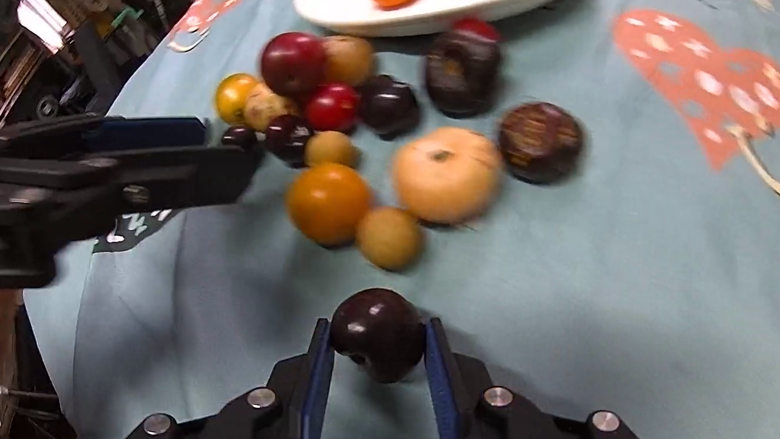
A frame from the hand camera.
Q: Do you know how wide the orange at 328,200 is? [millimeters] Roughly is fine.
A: 36mm
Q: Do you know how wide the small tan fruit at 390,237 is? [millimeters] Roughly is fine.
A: 27mm
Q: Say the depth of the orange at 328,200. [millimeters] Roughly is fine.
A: 151mm
